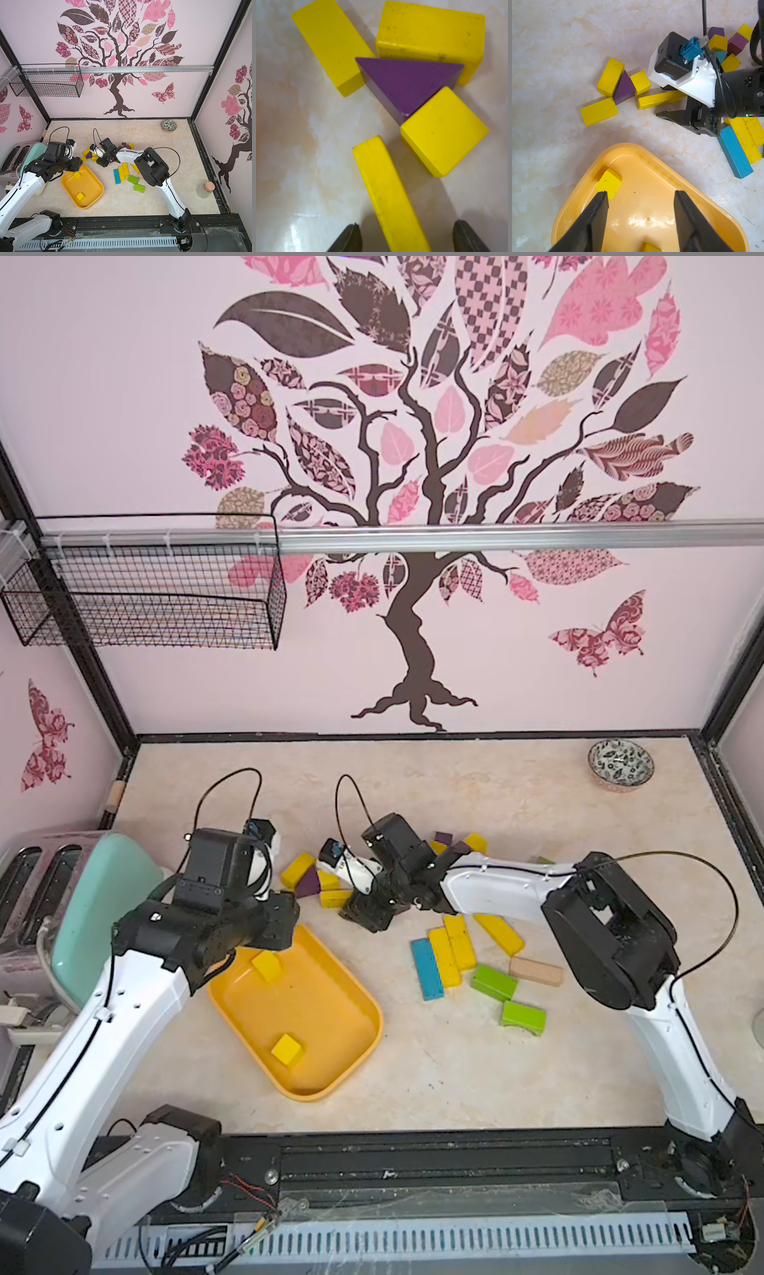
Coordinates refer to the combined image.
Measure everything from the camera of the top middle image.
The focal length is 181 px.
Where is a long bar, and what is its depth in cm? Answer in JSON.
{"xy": [392, 198], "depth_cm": 7.7}
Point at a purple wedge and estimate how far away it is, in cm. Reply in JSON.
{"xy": [406, 84], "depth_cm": 9.0}
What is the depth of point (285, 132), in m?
0.113
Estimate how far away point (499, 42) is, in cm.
12.9
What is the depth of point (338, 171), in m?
0.108
